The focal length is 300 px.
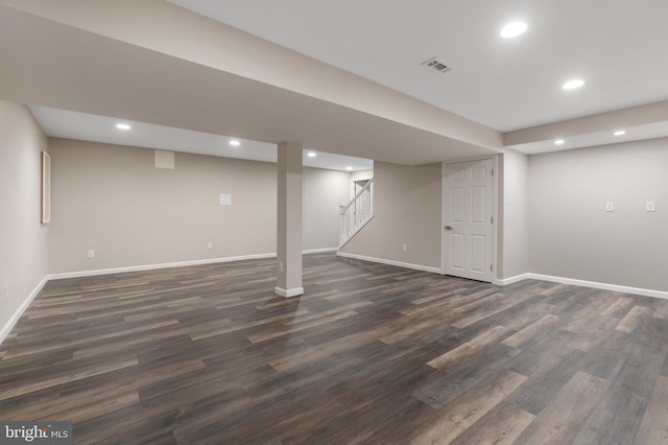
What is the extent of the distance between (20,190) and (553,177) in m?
7.92

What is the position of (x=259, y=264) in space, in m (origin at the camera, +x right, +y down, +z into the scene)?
(-1.74, 0.98, 7.01)

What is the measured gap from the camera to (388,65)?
9.19 feet

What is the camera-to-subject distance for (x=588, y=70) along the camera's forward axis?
9.49ft

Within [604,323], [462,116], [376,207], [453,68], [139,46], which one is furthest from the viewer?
[376,207]

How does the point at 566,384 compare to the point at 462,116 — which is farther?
the point at 462,116

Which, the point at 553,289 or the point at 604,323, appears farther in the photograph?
the point at 553,289

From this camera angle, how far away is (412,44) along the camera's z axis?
2447 mm

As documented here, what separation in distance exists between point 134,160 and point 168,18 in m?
5.27

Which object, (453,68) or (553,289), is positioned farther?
(553,289)

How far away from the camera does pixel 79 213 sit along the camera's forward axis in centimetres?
572

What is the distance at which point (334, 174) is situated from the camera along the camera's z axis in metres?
9.59

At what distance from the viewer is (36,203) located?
14.4 ft

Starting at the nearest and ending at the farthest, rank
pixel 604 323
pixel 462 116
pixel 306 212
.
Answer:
pixel 604 323 < pixel 462 116 < pixel 306 212

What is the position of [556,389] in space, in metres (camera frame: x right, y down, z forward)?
(1.59, 1.19, 2.15)

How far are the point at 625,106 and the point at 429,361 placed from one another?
412cm

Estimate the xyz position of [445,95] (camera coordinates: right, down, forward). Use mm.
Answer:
(1294, -1476, 3506)

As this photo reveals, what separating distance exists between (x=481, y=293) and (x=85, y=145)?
7563 millimetres

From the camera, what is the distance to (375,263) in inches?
287

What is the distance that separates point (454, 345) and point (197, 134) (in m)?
4.88

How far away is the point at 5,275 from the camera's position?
119 inches

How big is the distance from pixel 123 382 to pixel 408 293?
12.0ft

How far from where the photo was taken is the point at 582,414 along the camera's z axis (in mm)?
1884
